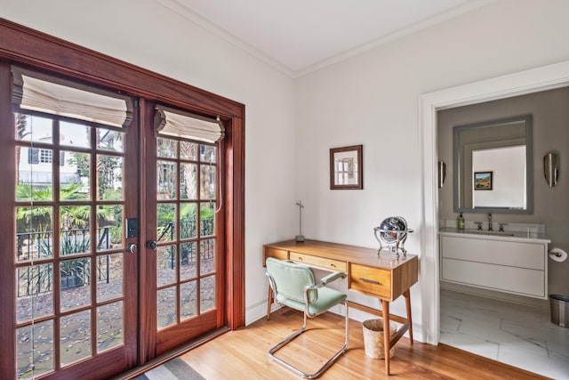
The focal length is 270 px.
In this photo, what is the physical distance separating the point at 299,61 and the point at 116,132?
2.05 metres

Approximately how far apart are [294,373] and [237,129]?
6.94ft

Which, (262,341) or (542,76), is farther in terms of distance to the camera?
(262,341)

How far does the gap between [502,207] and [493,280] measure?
2.89ft

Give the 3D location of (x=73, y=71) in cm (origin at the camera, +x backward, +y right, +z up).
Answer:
(-163, -129, 72)

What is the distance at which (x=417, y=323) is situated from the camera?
239cm

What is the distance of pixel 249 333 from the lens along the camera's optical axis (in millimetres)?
2520

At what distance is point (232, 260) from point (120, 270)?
939mm

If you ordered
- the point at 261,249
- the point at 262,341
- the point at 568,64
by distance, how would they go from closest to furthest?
1. the point at 568,64
2. the point at 262,341
3. the point at 261,249

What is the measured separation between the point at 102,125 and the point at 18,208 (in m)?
0.69

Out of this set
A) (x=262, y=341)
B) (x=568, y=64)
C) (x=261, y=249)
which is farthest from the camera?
(x=261, y=249)

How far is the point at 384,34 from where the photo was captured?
251 centimetres

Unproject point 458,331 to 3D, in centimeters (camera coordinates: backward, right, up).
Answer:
(-250, 163, -133)

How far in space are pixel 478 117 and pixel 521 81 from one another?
1.61 meters

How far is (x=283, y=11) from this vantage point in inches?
86.3

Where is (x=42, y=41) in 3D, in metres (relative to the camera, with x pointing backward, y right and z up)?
(-1.51, -1.38, 0.85)

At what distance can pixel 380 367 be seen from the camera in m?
2.03

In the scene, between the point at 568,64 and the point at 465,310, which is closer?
the point at 568,64

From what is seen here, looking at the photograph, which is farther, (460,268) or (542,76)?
(460,268)

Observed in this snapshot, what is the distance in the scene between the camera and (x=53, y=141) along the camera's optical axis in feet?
5.41

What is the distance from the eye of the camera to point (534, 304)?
3010mm

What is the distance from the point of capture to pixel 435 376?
1.90 meters

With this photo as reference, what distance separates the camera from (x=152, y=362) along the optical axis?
2.03m
